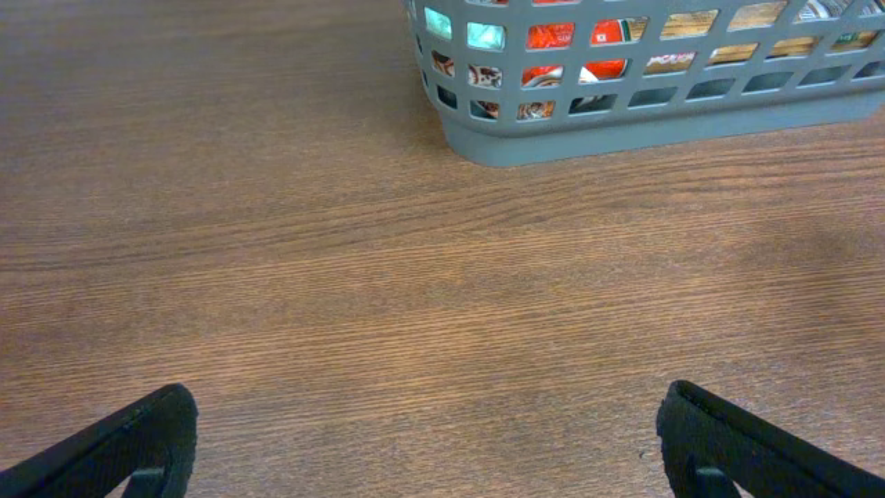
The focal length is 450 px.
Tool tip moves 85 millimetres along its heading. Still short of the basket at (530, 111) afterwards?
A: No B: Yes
B
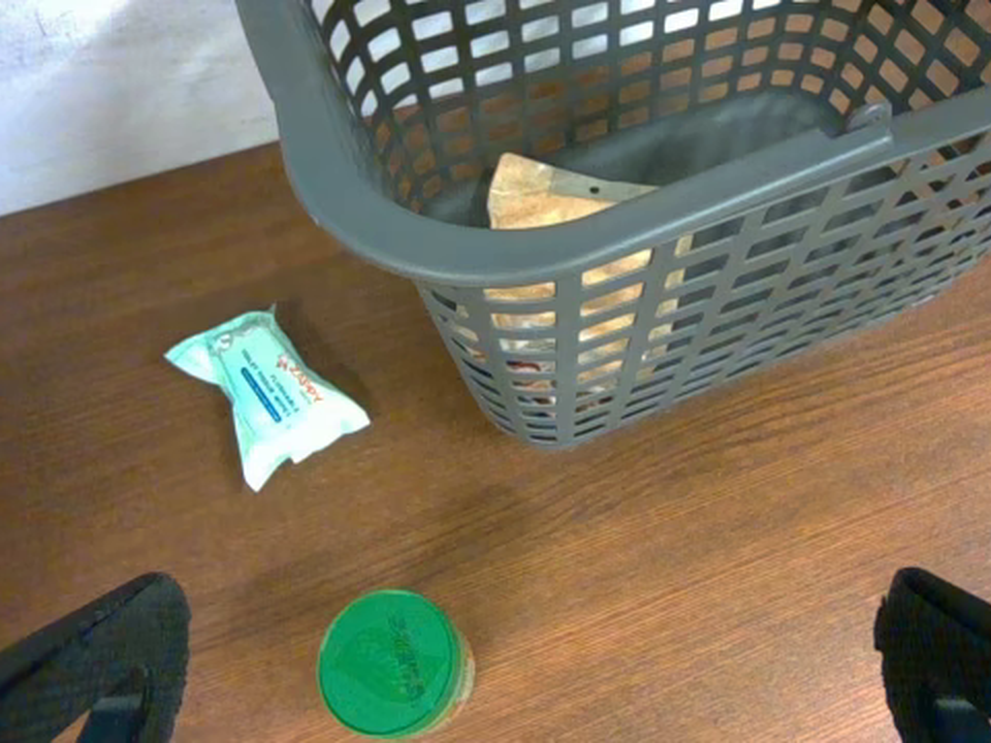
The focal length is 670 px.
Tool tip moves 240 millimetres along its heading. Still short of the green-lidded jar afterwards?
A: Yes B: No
B
